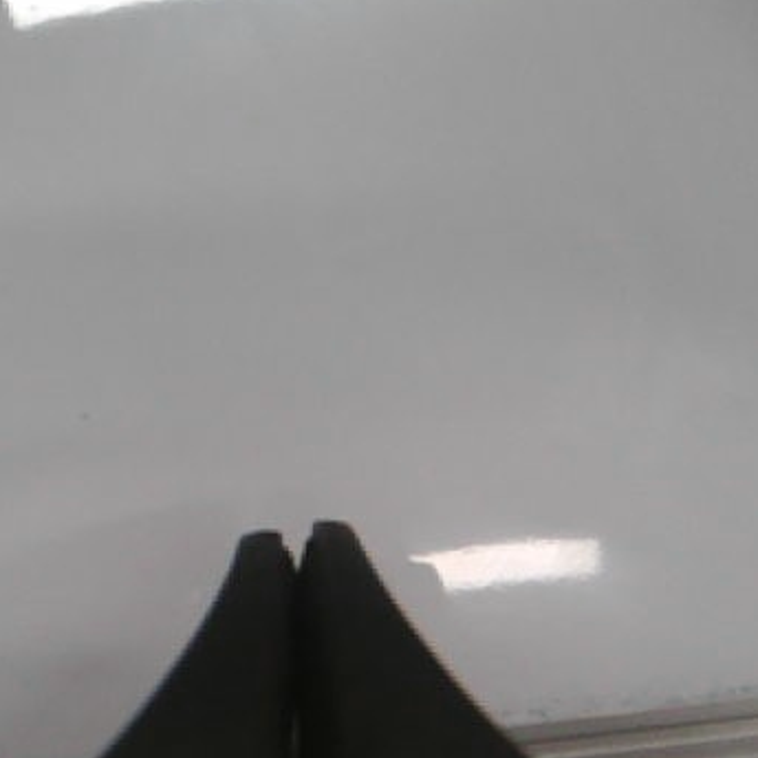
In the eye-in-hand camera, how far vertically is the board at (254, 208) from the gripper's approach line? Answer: 0.029 m up in the wrist view.
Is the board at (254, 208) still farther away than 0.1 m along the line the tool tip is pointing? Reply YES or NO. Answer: NO.
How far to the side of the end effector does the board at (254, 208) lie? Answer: Best guess: 0.007 m left.
